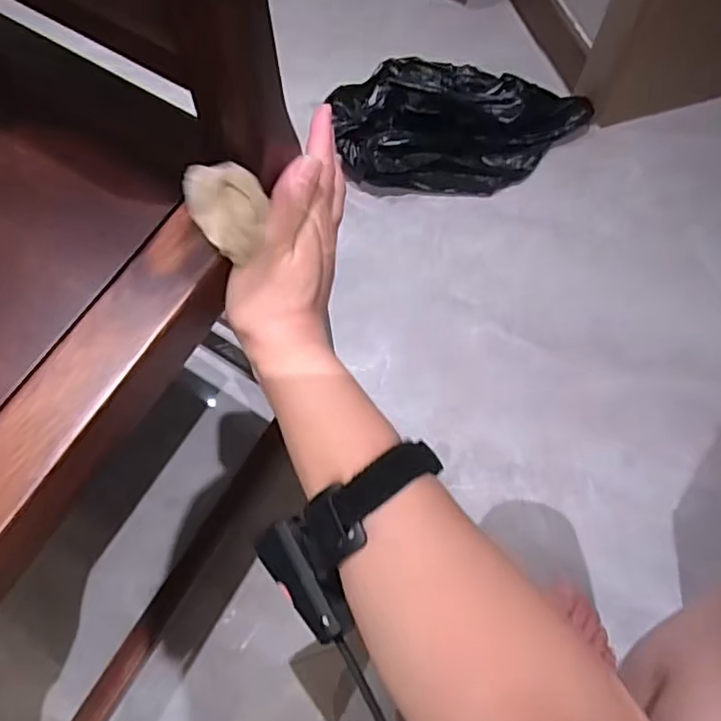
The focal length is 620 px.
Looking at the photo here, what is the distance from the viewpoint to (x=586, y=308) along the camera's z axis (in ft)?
2.735

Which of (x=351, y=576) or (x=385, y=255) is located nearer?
(x=351, y=576)

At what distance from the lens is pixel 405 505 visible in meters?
0.295

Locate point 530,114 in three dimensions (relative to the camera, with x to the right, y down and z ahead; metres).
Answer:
(0.253, -0.367, 0.921)

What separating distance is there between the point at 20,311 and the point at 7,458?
79 mm

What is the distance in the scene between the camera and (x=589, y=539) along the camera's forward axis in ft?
2.333

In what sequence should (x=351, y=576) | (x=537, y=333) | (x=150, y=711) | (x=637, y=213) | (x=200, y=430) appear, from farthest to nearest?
(x=637, y=213), (x=537, y=333), (x=200, y=430), (x=150, y=711), (x=351, y=576)

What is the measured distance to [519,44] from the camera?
106.5cm

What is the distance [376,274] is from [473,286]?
0.133 m

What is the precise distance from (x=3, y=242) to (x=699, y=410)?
0.768m

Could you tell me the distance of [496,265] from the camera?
0.860m

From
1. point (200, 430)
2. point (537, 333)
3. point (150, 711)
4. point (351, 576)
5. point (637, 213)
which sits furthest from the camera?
point (637, 213)

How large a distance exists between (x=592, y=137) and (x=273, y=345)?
32.45 inches

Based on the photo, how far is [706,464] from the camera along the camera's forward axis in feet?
2.442

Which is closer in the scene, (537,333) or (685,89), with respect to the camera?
(537,333)

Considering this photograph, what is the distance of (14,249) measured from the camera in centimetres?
32.9

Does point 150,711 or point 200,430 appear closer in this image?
point 150,711

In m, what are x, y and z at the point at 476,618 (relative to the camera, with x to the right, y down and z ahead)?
(0.050, 0.111, 0.265)

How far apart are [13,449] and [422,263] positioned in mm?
652

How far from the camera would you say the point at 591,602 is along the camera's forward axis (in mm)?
677

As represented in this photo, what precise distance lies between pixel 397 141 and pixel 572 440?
44.9cm

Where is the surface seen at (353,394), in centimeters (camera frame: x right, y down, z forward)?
(-0.4, 1.8, 32.9)

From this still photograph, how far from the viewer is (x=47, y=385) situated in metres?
0.294
